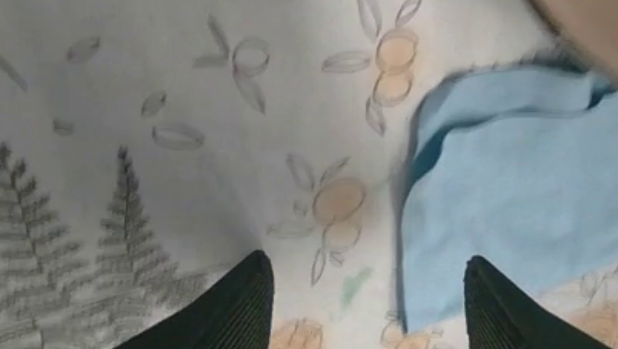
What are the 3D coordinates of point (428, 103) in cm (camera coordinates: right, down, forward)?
(2.7, -1.6, 14.8)

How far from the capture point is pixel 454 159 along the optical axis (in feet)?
0.521

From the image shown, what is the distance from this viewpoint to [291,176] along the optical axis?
14.5 cm

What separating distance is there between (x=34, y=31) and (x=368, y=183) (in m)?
0.076

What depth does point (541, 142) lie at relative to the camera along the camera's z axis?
16.7 cm

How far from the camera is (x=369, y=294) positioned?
172mm

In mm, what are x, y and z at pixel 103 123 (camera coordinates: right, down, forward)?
(-37, -9, 125)

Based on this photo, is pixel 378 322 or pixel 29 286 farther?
pixel 378 322

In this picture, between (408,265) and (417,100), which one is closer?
(417,100)

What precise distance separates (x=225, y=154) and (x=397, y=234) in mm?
52

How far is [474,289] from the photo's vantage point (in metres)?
0.130

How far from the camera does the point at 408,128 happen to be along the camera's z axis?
150mm

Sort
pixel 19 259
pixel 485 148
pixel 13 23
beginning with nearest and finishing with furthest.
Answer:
1. pixel 13 23
2. pixel 19 259
3. pixel 485 148

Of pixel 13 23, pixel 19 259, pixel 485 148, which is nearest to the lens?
pixel 13 23

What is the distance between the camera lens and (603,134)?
17.4 cm

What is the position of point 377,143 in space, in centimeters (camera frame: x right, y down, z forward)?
(1.6, -0.7, 14.9)

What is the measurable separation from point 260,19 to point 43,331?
0.078 meters

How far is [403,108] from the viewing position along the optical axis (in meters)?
0.147

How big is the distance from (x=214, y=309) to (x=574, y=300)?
145 millimetres

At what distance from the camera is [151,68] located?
0.403ft

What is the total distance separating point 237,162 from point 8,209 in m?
0.043

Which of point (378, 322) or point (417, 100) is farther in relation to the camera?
point (378, 322)
